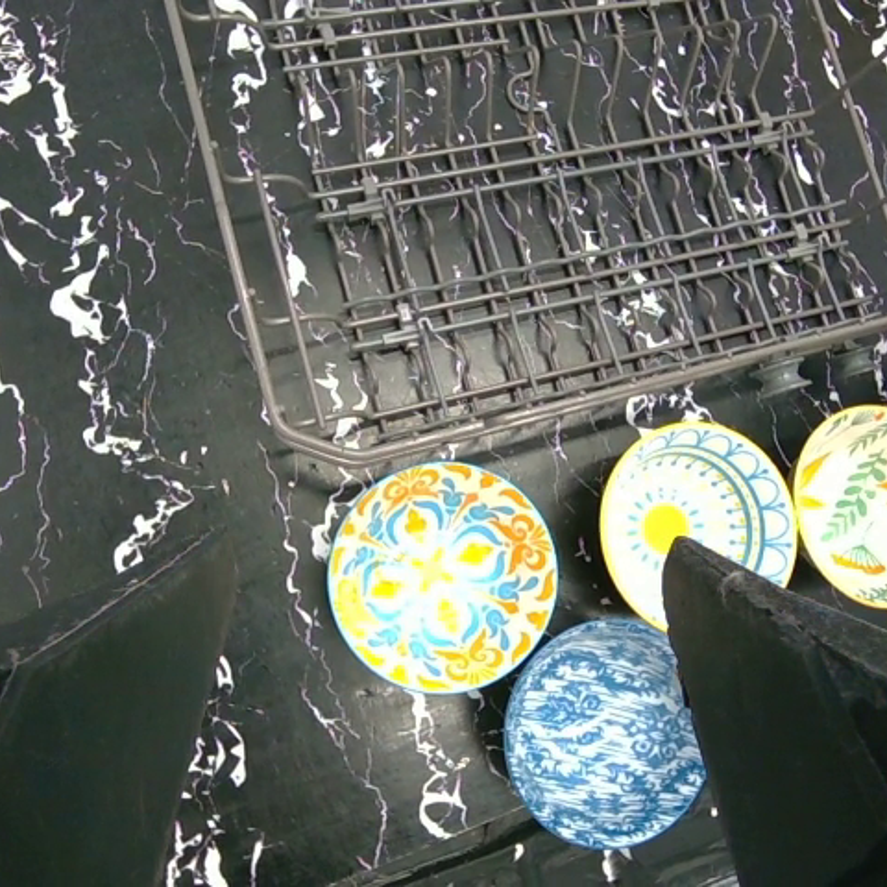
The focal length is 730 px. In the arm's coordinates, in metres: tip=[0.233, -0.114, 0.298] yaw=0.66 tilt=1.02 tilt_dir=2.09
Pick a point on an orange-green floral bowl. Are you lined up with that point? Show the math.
Orange-green floral bowl: at (880, 494)
Where the gripper would land if lowered vertically: (354, 545)
Offset right in the picture: about 0.349 m
Offset up in the picture: about 0.033 m
Picture right, in the arm's axes = (cos(yaw), sin(yaw)) = (cos(0.66), sin(0.66)) = (0.790, 0.613)
Picture up, in the arm's axes = (-sin(yaw), cos(yaw)) = (-0.613, 0.790)
Move = offset right * picture right + offset up * picture up = 0.349 * (0.790, 0.613) + 0.033 * (-0.613, 0.790) = (0.255, 0.240) m
Goal = tip + move = (0.233, -0.114) + (0.255, 0.240) = (0.488, 0.126) m
Length of the move = sqrt(0.255^2 + 0.240^2) = 0.350 m
Lined up (within 0.02 m)? 0.350 >= 0.02, so no
